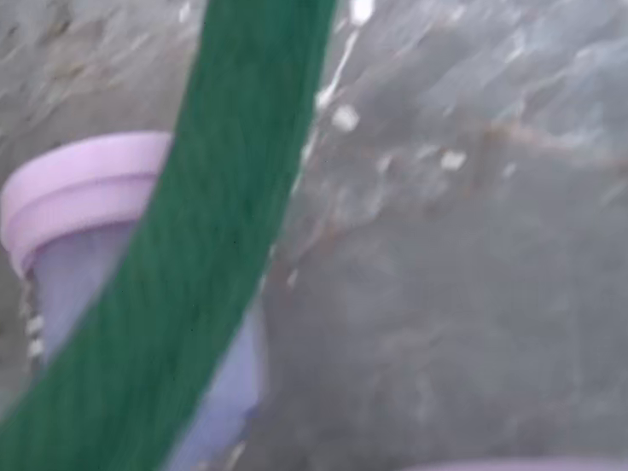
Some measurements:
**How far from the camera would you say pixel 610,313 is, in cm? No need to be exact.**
11 centimeters

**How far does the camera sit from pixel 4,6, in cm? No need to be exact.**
13 centimeters

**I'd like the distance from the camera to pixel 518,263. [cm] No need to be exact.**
11 centimeters

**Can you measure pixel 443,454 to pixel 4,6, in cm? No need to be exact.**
13 centimeters

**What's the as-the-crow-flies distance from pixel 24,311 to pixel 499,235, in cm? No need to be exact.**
9 centimeters

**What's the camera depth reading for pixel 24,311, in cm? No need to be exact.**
11 centimeters

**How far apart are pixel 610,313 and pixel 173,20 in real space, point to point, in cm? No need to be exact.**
10 centimeters

